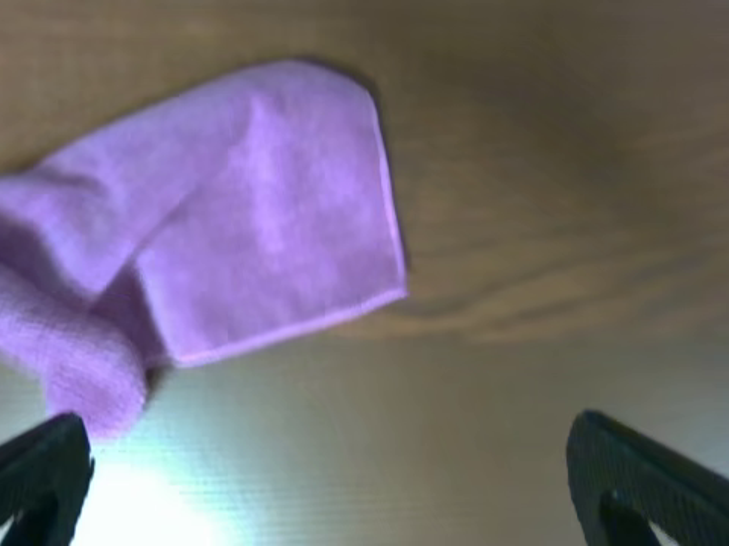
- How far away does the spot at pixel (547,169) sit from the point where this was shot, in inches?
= 12.1
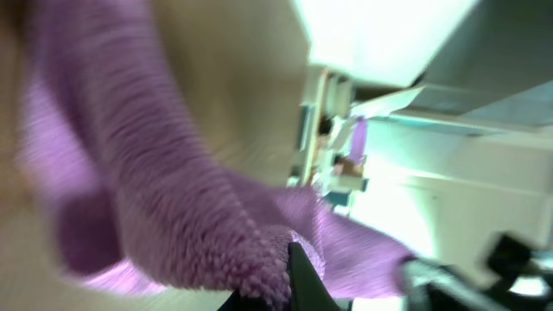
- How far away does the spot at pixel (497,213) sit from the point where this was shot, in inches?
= 105.2
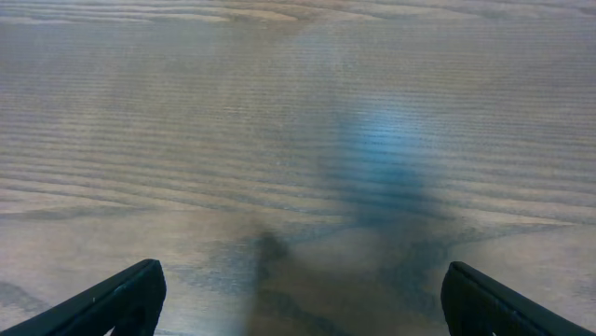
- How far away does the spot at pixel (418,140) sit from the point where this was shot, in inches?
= 8.0
